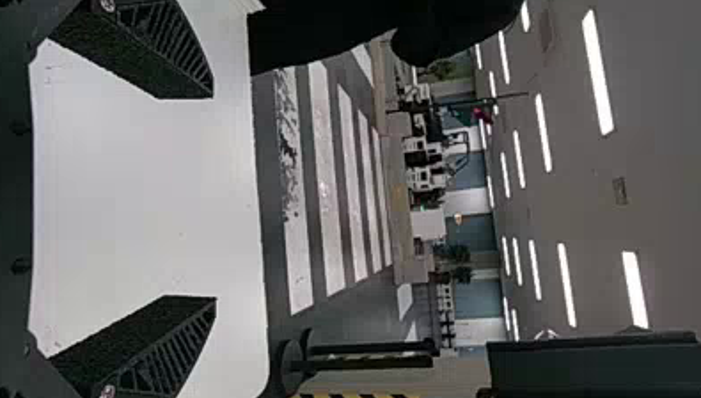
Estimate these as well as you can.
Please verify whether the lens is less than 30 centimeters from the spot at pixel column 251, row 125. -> No
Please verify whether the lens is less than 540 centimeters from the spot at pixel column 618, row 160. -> Yes
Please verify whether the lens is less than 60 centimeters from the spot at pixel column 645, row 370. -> No
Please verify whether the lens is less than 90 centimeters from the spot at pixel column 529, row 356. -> No
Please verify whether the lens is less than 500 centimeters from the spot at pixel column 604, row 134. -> Yes
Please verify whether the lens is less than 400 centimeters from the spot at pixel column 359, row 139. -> No
